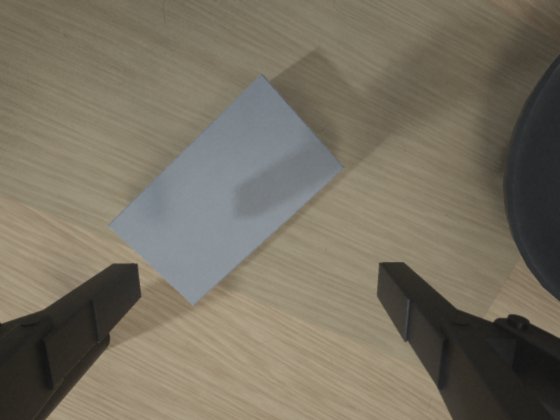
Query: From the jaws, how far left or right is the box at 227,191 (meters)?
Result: 0.019 m left to line up with the box at 227,191.
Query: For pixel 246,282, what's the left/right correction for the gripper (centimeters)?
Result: About 1.3 cm left, I think.
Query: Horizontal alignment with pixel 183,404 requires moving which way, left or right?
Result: Should be left.
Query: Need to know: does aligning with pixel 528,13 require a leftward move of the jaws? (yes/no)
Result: no
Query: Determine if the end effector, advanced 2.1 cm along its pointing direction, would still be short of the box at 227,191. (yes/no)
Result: yes
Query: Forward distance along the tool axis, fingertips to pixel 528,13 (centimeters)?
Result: Still 8.2 cm.
